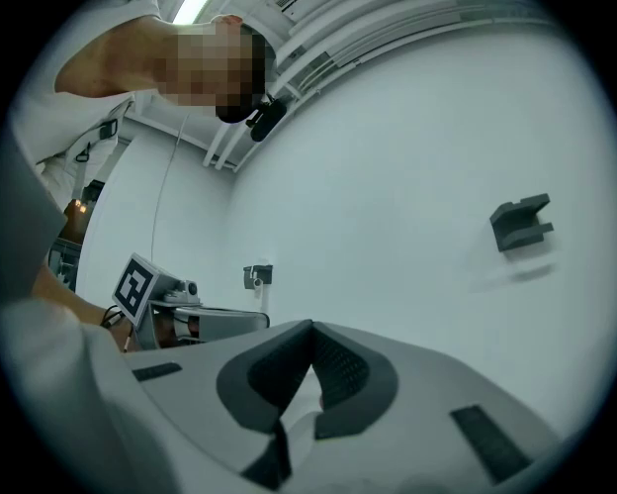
Q1. From where this photo was taken, how far away is the point at column 402, row 285 in cm? Leave out the unit.
A1. 38.9

Q2. Given the point at column 292, row 144 and the point at column 220, row 183, return the one closer to the camera.
A2. point at column 292, row 144

Q3. From the camera's point of view, is the point at column 238, row 259 more than 70 cm away?
A3. Yes.

Q4. Camera distance of the point at column 190, row 177 in cm? Leave out the unit.
A4. 149.7

